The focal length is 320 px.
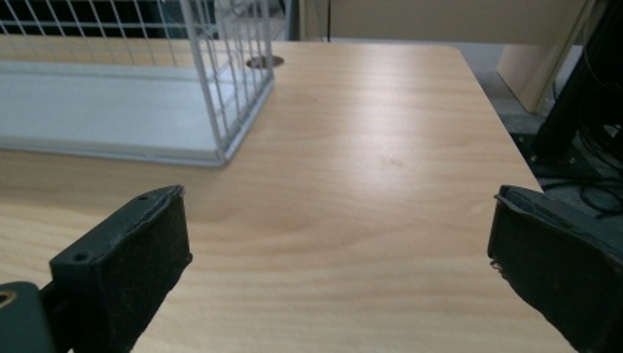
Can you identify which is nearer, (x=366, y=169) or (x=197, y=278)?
(x=197, y=278)

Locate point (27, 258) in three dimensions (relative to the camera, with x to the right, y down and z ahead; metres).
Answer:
(-0.164, 0.047, 0.184)

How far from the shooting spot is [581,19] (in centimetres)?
133.3

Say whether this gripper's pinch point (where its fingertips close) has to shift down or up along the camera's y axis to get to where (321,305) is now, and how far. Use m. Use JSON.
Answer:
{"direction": "down", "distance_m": 0.057}

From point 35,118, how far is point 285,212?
0.26m

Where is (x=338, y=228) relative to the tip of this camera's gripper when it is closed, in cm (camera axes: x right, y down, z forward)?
(0.8, 2.5, 8.1)

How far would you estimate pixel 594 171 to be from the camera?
119.8cm

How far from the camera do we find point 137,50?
460mm

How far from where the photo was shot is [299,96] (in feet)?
1.08

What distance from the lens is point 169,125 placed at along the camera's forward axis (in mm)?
268

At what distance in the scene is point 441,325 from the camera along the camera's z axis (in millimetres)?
147

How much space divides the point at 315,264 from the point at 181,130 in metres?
0.17

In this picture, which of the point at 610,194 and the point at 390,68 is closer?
the point at 390,68

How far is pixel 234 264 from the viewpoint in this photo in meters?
0.18

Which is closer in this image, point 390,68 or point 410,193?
point 410,193

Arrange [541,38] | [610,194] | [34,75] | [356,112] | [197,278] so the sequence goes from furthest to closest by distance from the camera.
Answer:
1. [541,38]
2. [610,194]
3. [34,75]
4. [356,112]
5. [197,278]

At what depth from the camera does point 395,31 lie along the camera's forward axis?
1.50 metres

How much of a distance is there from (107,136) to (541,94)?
182.6cm

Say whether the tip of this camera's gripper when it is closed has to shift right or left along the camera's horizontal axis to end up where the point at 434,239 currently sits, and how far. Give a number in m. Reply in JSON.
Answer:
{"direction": "right", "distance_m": 0.062}

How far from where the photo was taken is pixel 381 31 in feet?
4.95

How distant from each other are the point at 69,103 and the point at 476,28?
162.1 cm

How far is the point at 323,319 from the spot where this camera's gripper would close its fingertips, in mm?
73

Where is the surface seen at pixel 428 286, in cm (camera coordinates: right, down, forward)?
(6.0, 5.6, 16.2)

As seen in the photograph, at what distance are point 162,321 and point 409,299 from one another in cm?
12.0

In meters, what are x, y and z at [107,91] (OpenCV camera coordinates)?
(-0.205, -0.085, 0.320)

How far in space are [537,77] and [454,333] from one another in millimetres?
1813

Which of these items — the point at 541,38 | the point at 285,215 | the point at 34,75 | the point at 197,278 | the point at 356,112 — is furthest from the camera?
the point at 541,38
